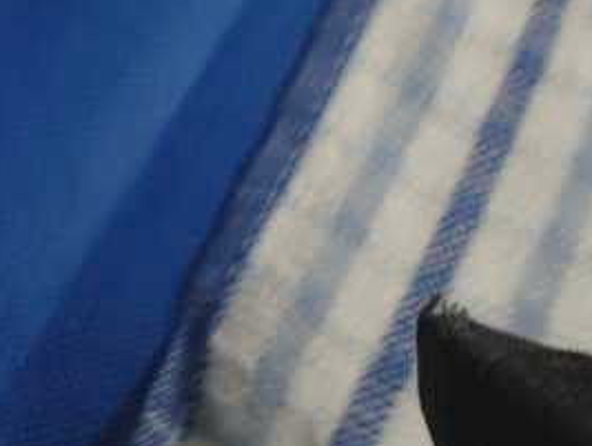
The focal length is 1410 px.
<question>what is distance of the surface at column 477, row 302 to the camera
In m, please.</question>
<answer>0.204 metres</answer>
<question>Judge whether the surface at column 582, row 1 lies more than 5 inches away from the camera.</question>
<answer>yes</answer>
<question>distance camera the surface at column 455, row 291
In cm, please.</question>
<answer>20.5 centimetres</answer>
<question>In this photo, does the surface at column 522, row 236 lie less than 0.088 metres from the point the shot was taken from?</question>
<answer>no</answer>
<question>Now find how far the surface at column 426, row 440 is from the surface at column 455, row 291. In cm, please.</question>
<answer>2.3 centimetres</answer>
